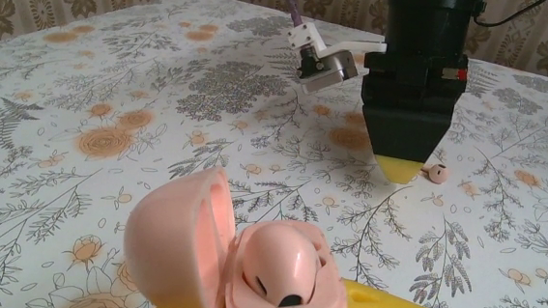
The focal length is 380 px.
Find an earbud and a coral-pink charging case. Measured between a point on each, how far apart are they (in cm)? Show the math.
Earbud: pixel (281, 264), depth ≈ 5.9 cm
Coral-pink charging case: pixel (183, 247), depth ≈ 5.3 cm
Difference across the image ≈ 1.5 cm
Depth difference = 5.9 - 5.3 = 0.6 cm
Distance = sqrt(difference across the image^2 + depth difference^2) = sqrt(1.5^2 + 0.6^2) = 1.6 cm
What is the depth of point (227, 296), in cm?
6.0
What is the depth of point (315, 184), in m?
0.301
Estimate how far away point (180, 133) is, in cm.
34.1
